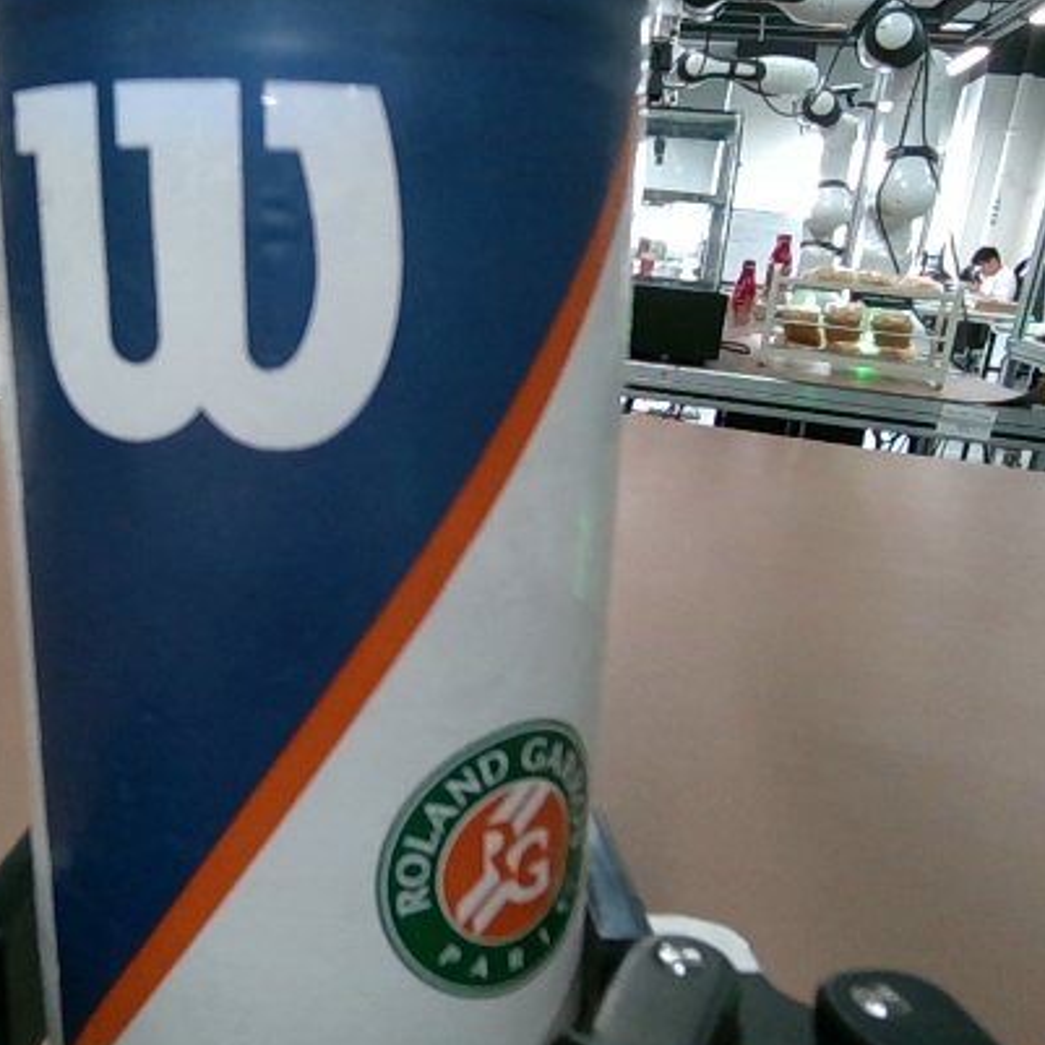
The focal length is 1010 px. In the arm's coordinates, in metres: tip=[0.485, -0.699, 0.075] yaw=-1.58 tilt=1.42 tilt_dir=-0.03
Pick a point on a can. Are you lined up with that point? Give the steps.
Can: pixel (314, 113)
Where the gripper would land if lowered vertically: below the picture
Offset right in the picture ≈ -0.004 m
Offset up in the picture ≈ -0.065 m (as if seen from straight overhead; perspective puts the point's pixel above the landing spot)
Picture right, in the arm's axes = (cos(yaw), sin(yaw)) = (cos(-1.58), sin(-1.58)) = (-0.009, -1.000)
Picture up, in the arm's axes = (-sin(yaw), cos(yaw)) = (1.000, -0.009)
Move = offset right × picture right + offset up × picture up = -0.004 × (-0.009, -1.000) + (-0.065) × (1.000, -0.009) = (-0.065, 0.005) m
Goal = tip + move = (0.485, -0.699) + (-0.065, 0.005) = (0.420, -0.694) m
Length of the move = √((-0.065)² + 0.005²) = 0.065 m
Lined up (within 0.02 m)? 0.065 ≥ 0.02, so no
